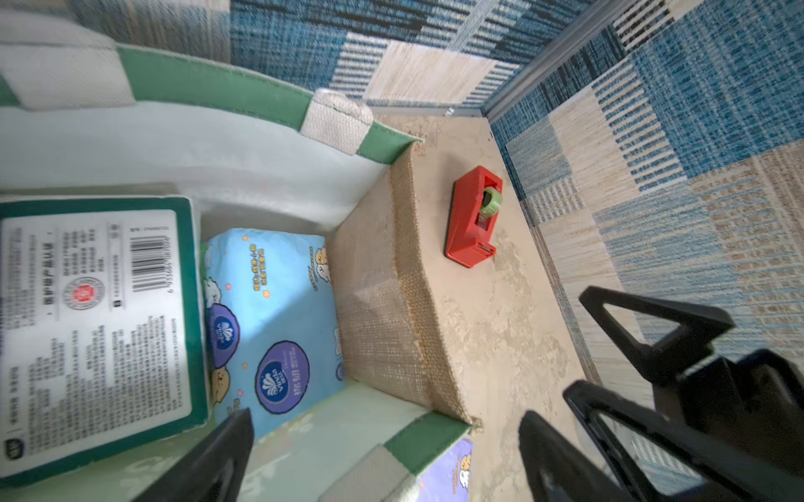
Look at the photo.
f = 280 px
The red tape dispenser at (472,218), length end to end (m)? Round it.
About 0.17 meters

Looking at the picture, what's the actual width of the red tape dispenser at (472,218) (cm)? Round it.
About 8 centimeters

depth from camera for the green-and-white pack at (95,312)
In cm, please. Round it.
About 15 centimeters

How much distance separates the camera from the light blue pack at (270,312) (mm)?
About 208 millimeters

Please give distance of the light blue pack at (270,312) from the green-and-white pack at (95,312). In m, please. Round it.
About 0.09 meters

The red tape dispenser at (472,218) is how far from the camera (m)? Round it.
About 0.46 meters

